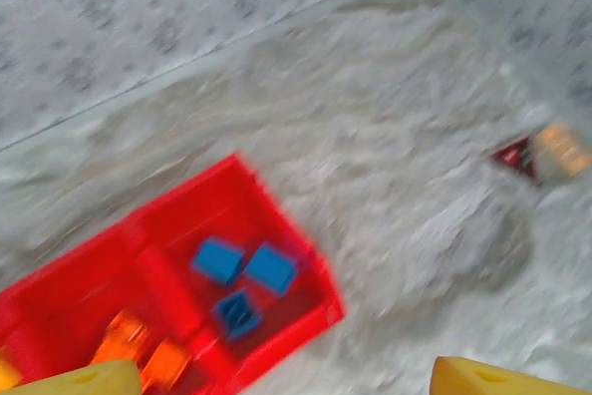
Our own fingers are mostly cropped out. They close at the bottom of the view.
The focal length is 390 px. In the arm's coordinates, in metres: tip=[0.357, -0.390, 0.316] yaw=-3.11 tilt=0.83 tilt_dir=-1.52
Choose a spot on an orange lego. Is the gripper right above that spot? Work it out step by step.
Orange lego: at (167, 362)
Spot straight below the gripper: (288, 390)
Error right in the image ≈ -0.111 m
Error up in the image ≈ 0.024 m
Image right, in the arm's axes = (cos(yaw), sin(yaw)) = (cos(-3.11), sin(-3.11)) = (-1.000, -0.032)
Image up, in the arm's axes = (-sin(yaw), cos(yaw)) = (0.032, -1.000)
Move = error right * image right + error up * image up = -0.111 * (-1.000, -0.032) + 0.024 * (0.032, -1.000) = (0.112, -0.020) m
Goal = tip + move = (0.357, -0.390) + (0.112, -0.020) = (0.469, -0.410) m
Length of the move = sqrt(0.112^2 + (-0.020)^2) = 0.114 m
Lined up (within 0.02 m)? 0.114 >= 0.02, so no
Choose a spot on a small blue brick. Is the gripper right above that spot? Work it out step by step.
Small blue brick: at (218, 258)
Spot straight below the gripper: (288, 390)
Error right in the image ≈ -0.066 m
Error up in the image ≈ 0.118 m
Image right, in the arm's axes = (cos(yaw), sin(yaw)) = (cos(-3.11), sin(-3.11)) = (-1.000, -0.032)
Image up, in the arm's axes = (-sin(yaw), cos(yaw)) = (0.032, -1.000)
Move = error right * image right + error up * image up = -0.066 * (-1.000, -0.032) + 0.118 * (0.032, -1.000) = (0.070, -0.116) m
Goal = tip + move = (0.357, -0.390) + (0.070, -0.116) = (0.427, -0.506) m
Length of the move = sqrt(0.070^2 + (-0.116)^2) = 0.135 m
Lined up (within 0.02 m)? 0.135 >= 0.02, so no
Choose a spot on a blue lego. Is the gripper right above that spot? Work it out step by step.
Blue lego: at (271, 268)
Spot straight below the gripper: (288, 390)
Error right in the image ≈ -0.016 m
Error up in the image ≈ 0.108 m
Image right, in the arm's axes = (cos(yaw), sin(yaw)) = (cos(-3.11), sin(-3.11)) = (-1.000, -0.032)
Image up, in the arm's axes = (-sin(yaw), cos(yaw)) = (0.032, -1.000)
Move = error right * image right + error up * image up = -0.016 * (-1.000, -0.032) + 0.108 * (0.032, -1.000) = (0.019, -0.107) m
Goal = tip + move = (0.357, -0.390) + (0.019, -0.107) = (0.376, -0.497) m
Length of the move = sqrt(0.019^2 + (-0.107)^2) = 0.109 m
Lined up (within 0.02 m)? 0.109 >= 0.02, so no
